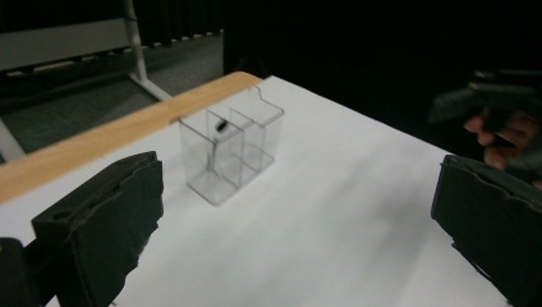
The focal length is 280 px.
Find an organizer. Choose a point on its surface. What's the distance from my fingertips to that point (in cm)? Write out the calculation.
Where the fingertips would meet: pixel (294, 172), depth ≈ 11.4 cm
Organizer: pixel (243, 146), depth ≈ 32.3 cm
Ahead = object depth - fingertip depth = 32.3 - 11.4 = 20.9 cm
Right of the fingertips ≈ -4.2 cm
Down from the fingertips ≈ -1.6 cm
Distance = √(ahead² + right² + down²) = √(20.9² + (-4.2)² + (-1.6)²) = 21.4 cm
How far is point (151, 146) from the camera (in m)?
0.415
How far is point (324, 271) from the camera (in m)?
0.296
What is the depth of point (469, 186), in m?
0.073
